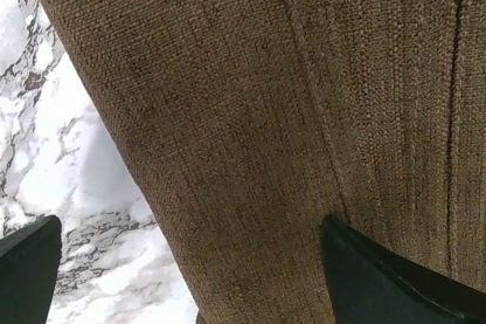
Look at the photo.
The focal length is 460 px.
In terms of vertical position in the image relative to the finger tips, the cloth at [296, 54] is further up.
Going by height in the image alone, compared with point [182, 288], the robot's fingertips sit higher.
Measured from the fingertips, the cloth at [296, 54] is 65 mm away.
